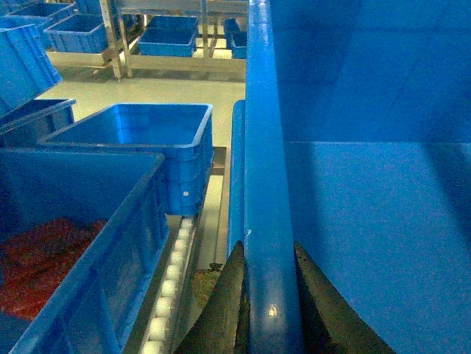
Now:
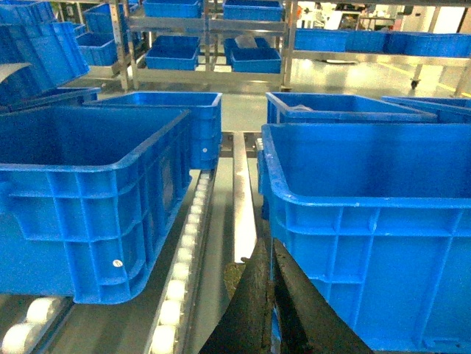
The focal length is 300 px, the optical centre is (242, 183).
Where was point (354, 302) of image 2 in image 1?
out of view
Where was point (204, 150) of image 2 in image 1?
[185, 193]
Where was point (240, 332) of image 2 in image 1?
on the gripper
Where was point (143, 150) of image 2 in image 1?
[55, 316]
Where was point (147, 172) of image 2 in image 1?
[71, 324]
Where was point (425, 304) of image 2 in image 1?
out of view
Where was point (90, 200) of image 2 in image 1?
out of view
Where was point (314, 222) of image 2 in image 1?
out of view
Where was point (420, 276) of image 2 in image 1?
out of view
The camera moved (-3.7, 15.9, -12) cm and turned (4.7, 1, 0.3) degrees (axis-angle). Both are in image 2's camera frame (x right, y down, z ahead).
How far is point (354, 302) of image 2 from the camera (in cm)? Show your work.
In image 1: out of view, so can't triangulate
Estimated depth: about 27.0 cm
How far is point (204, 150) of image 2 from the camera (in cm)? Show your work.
In image 1: (185, 193)
Lens distortion: small
Corrected for the turn = (185, 193) rotated by (-4.7, -1, -0.3) degrees = (179, 218)
Parallax in y = 218 - 150 = 68 px
Pixels from centre = 218 - 183 = 35 px
Depth = (focal length * move down - pixels from centre * move ahead) / parallax = (300 * 15.9 - 35 * (-12)) / 68 = (4770 - (-420)) / 68 = 5190 / 68 = 76.3 cm
